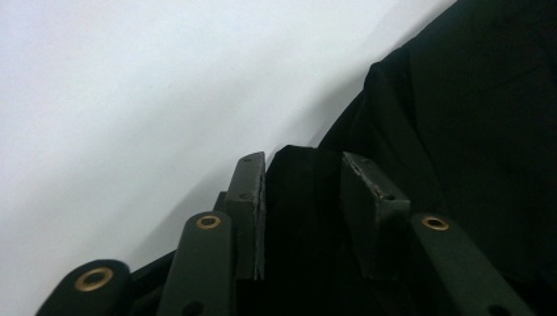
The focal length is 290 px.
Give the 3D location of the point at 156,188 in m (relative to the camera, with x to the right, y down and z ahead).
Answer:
(-0.051, 0.013, 0.120)

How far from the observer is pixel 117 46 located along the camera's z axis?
5.83 inches

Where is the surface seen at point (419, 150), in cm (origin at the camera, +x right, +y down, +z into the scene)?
(8.3, -0.4, 16.4)

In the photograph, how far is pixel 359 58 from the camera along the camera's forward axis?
17.3 centimetres

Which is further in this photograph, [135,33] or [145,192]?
[135,33]

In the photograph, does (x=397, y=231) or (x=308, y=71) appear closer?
(x=397, y=231)

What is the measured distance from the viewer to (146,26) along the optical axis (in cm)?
15.6

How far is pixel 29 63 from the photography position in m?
0.137

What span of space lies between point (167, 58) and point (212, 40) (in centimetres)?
2.7

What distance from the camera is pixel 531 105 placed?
17.9cm

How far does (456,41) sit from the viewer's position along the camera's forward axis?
19.8 cm

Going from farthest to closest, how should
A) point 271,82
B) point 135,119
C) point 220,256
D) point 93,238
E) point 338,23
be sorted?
point 338,23 → point 271,82 → point 135,119 → point 93,238 → point 220,256

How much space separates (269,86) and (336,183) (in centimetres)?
6.5

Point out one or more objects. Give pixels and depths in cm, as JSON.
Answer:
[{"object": "black garment", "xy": [473, 132], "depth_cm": 17.5}]

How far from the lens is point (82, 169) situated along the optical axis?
0.119 meters

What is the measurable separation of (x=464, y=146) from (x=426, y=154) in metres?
0.027

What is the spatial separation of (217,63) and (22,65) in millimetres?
92

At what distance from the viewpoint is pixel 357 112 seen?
0.529 feet
